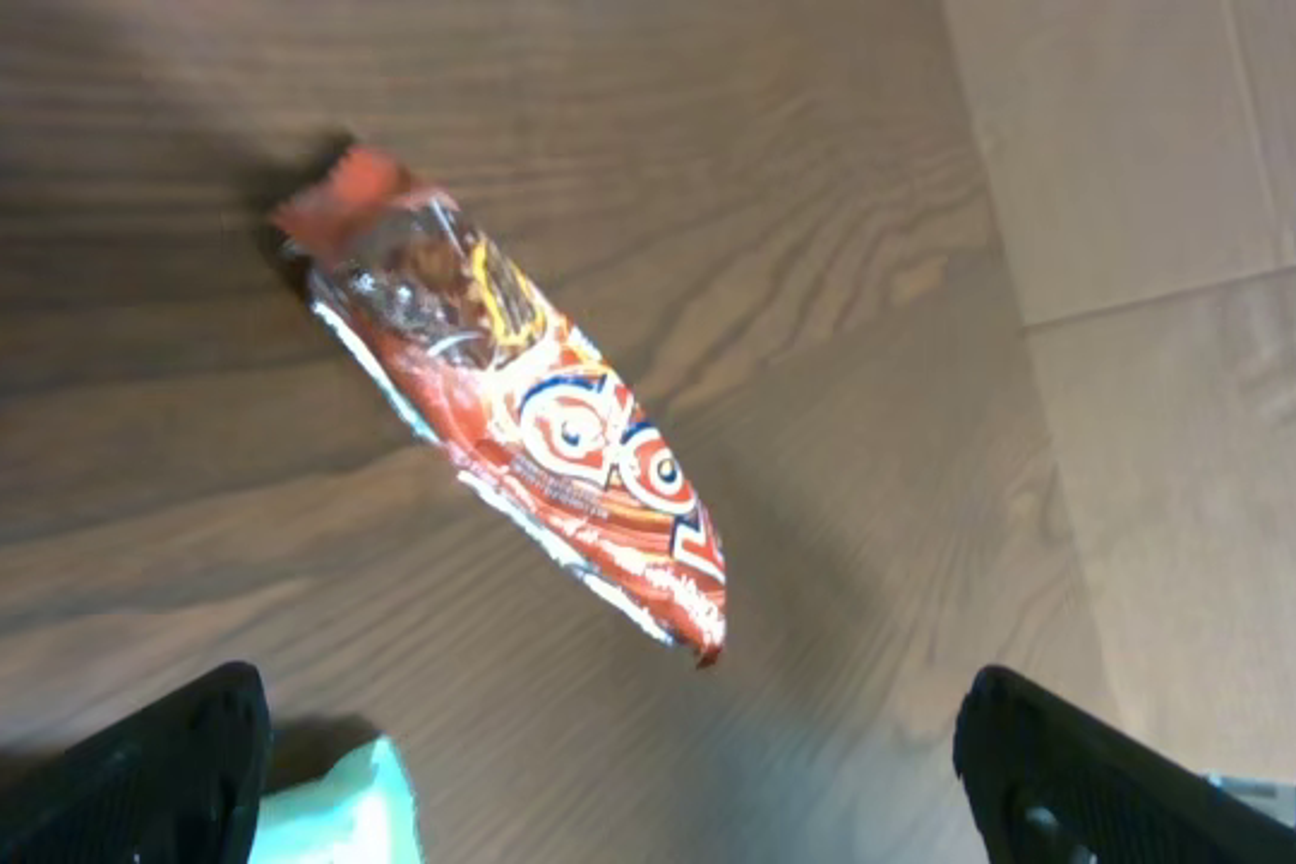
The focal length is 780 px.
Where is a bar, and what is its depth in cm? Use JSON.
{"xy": [553, 445], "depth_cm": 20.0}
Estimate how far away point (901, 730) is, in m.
0.363
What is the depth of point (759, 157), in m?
0.332
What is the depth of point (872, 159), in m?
0.426
